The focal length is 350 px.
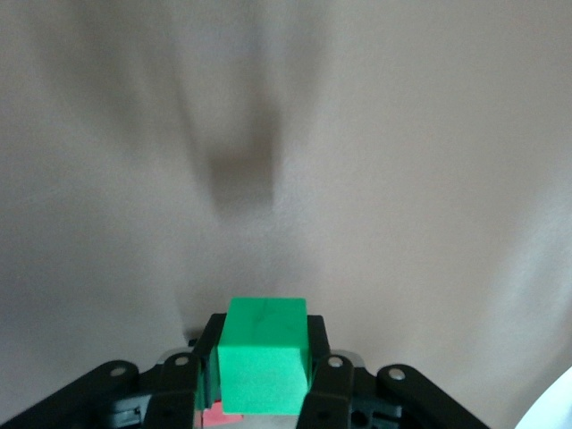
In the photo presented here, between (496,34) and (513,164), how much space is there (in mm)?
85

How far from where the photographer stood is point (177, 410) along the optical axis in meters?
0.09

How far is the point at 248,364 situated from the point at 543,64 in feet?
0.74

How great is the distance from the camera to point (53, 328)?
10.01 inches

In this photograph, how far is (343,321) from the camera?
0.29 meters

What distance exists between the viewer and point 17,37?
6.24 inches

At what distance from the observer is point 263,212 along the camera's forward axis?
0.23 meters

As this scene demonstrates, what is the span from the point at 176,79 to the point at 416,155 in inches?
5.76

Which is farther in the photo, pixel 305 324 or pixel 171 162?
pixel 171 162

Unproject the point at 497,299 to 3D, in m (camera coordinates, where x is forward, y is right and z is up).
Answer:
(0.298, 0.181, -0.071)

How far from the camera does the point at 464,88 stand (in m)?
0.20

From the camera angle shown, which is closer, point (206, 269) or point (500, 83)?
point (500, 83)

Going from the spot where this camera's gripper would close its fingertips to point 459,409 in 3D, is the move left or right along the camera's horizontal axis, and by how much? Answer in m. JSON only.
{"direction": "right", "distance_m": 0.057}

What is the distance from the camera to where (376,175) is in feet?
0.72

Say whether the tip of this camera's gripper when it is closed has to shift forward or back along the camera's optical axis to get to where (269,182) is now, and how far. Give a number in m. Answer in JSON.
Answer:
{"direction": "forward", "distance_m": 0.049}

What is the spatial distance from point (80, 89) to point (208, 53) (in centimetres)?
6.7

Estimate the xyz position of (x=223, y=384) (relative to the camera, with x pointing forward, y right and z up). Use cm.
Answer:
(12.9, -2.4, -6.3)

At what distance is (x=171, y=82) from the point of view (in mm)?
177

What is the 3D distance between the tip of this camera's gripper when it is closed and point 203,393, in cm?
4.7

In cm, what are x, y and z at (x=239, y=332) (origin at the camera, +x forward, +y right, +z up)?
(13.2, -1.9, -4.3)

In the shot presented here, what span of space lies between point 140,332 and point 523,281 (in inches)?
12.41

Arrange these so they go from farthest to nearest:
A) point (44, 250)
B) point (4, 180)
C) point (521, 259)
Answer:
point (521, 259) → point (44, 250) → point (4, 180)

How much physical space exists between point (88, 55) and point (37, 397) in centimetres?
28.3

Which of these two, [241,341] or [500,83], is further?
[500,83]

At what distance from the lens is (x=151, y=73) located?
173mm

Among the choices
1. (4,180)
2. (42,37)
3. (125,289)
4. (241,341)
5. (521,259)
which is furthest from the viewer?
(521,259)

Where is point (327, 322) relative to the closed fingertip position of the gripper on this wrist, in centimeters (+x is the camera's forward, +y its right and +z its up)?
(12.6, 4.3, -2.5)
